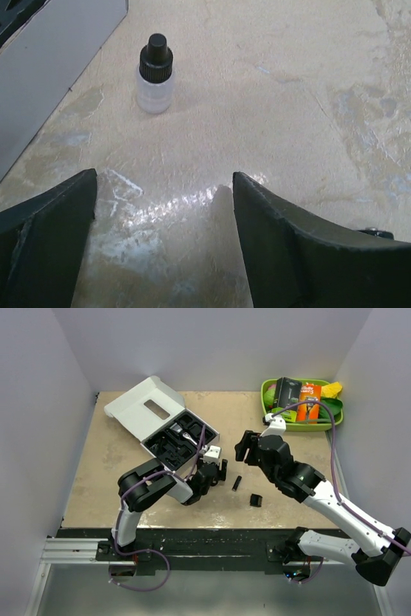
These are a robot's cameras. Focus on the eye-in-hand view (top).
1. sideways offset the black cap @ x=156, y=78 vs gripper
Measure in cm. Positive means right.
-0.3
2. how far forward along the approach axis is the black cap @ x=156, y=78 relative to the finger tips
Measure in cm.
3.4
